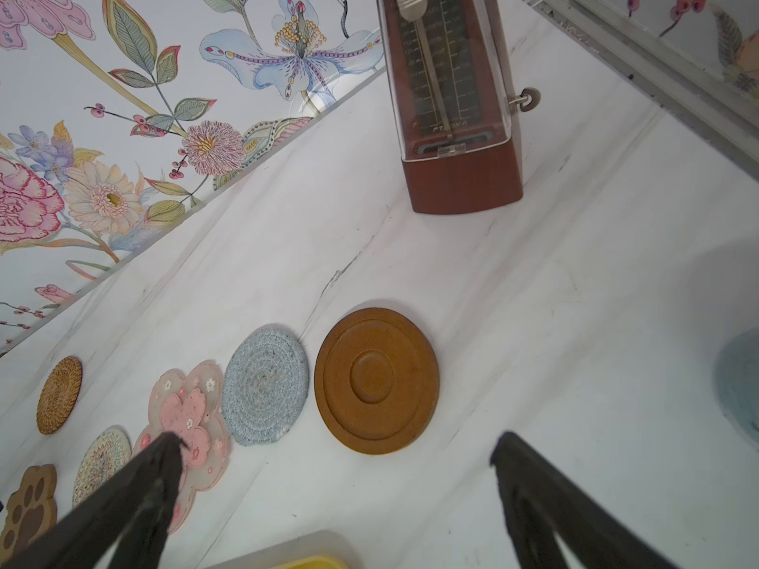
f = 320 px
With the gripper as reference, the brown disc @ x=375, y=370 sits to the right.
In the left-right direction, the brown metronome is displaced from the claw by 70 mm right.
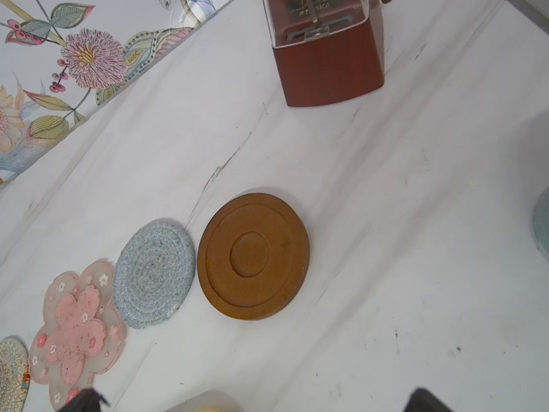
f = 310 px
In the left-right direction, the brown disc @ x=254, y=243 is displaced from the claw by 7 mm right.
